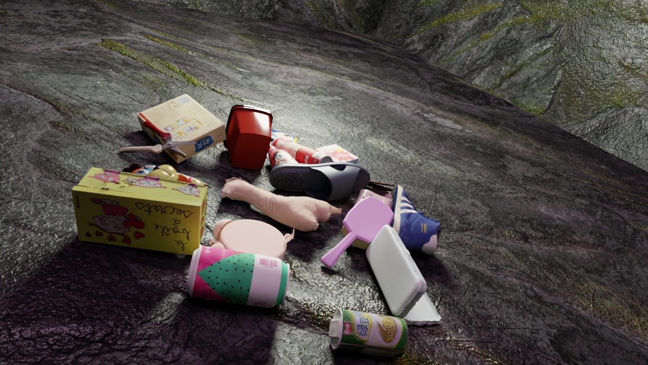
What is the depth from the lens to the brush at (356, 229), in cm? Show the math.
Edge pixels: (322, 263), (384, 203)
Physical size across the view ≈ 19.4 cm
Size in the image = sqrt((384 - 322)^2 + (263 - 203)^2) = 86 px
Focal length ≈ 460 px
Depth = focal length * physical size / size in the image = 460 * 19.4 / 86 = 103.8 cm
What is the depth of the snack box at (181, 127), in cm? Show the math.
Edge pixels: (137, 114), (225, 139)
Physical size across the view ≈ 24.7 cm
Size in the image = sqrt((225 - 137)^2 + (139 - 114)^2) = 91 px
Depth = focal length * physical size / size in the image = 460 * 24.7 / 91 = 124.9 cm
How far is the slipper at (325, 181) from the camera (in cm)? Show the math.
Edge pixels: (269, 181), (369, 181)
Physical size across the view ≈ 25.5 cm
Size in the image = 369 - 269 = 100 px
Depth = focal length * physical size / size in the image = 460 * 25.5 / 100 = 117.3 cm
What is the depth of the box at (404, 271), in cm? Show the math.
Edge pixels: (383, 225), (428, 325)
Physical size across the view ≈ 22.0 cm
Size in the image = sqrt((428 - 383)^2 + (325 - 225)^2) = 110 px
Depth = focal length * physical size / size in the image = 460 * 22.0 / 110 = 92.0 cm
